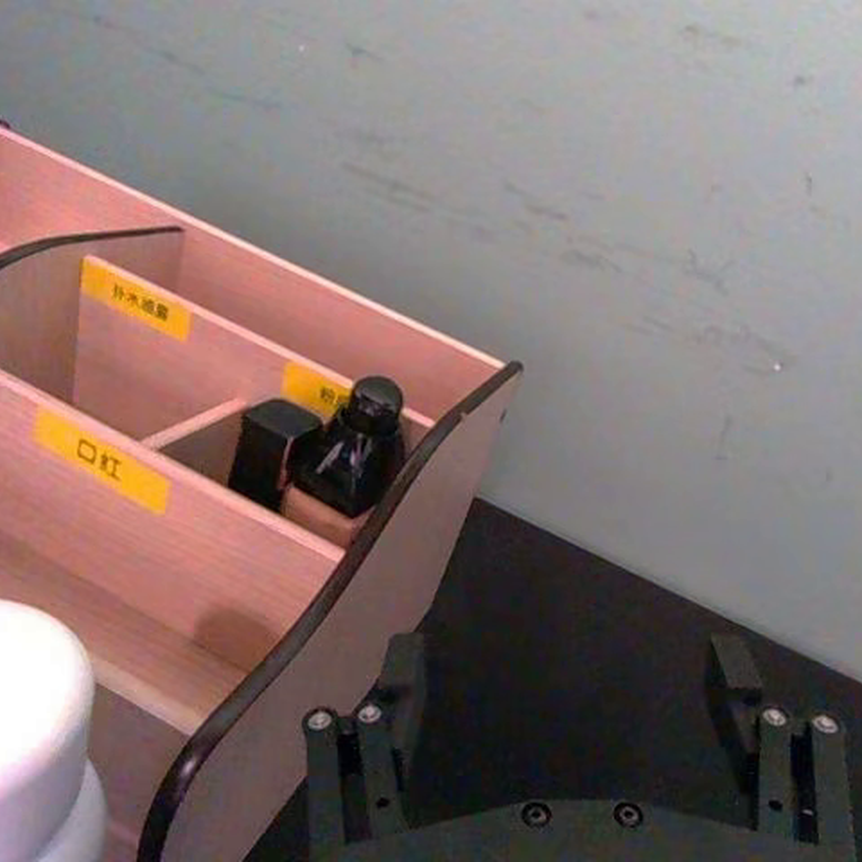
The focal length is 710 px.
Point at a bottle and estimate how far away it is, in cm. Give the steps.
Pixel: (349, 467)
Opposite edges: (325, 502), (402, 391)
Apparent size = sqrt((402 - 325)**2 + (502 - 391)**2) = 135 px
Real size ~ 4.2 cm
Distance from the camera = focal length * real size / apparent size = 710 * 4.2 / 135 = 22.1 cm
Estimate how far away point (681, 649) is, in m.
0.397
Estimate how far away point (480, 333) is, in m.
0.426
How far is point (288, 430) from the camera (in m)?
0.220
